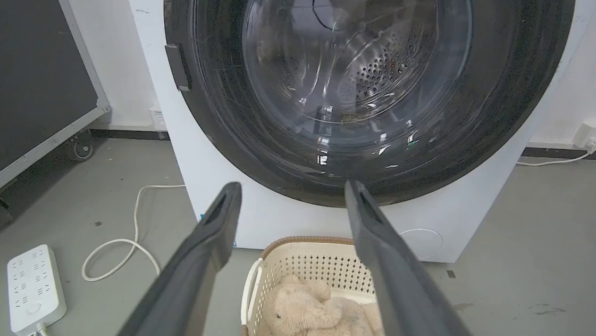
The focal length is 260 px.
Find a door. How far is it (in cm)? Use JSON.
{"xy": [520, 95], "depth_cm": 31.7}
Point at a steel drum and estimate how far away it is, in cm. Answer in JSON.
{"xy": [382, 74], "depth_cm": 40.2}
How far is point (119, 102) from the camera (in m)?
1.073
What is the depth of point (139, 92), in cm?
103.9
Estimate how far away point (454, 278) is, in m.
0.613
